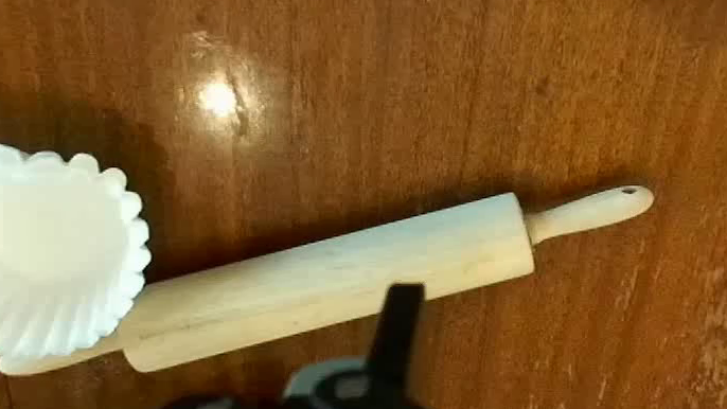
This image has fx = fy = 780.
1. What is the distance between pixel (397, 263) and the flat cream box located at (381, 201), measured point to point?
This photo doesn't show any flat cream box.
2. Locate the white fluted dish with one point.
(17, 244)
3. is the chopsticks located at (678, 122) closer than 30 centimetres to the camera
No chopsticks in view, so I can't say.
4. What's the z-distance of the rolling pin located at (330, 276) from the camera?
Close to 51.9 centimetres.
